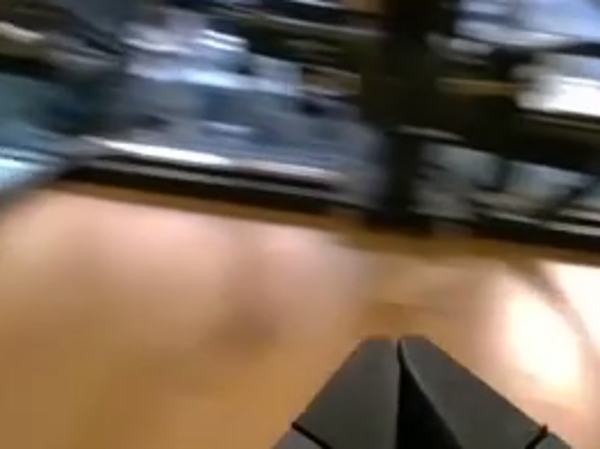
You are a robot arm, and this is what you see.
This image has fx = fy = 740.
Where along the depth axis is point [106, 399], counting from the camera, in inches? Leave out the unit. 16.7
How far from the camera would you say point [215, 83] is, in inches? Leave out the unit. 125.6
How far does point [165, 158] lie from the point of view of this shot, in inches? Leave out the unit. 34.2
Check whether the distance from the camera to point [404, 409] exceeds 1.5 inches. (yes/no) yes
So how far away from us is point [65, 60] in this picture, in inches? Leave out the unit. 80.2
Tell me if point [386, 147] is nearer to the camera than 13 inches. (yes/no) no
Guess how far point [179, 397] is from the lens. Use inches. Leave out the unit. 17.0
